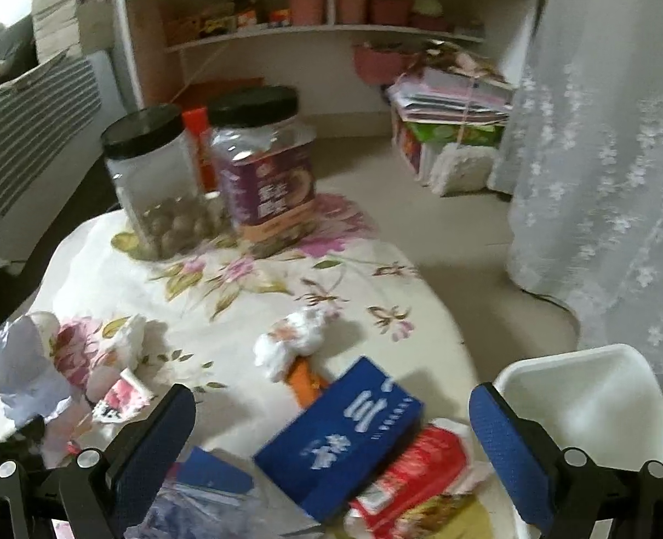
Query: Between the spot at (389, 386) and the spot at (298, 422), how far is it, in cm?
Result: 6.5
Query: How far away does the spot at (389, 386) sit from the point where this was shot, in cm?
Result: 21.2
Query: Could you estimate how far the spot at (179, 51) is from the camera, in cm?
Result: 86.0
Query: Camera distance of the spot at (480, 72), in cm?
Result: 71.2
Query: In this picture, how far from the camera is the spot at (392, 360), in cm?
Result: 27.4
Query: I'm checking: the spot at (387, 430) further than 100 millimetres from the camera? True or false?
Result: True.
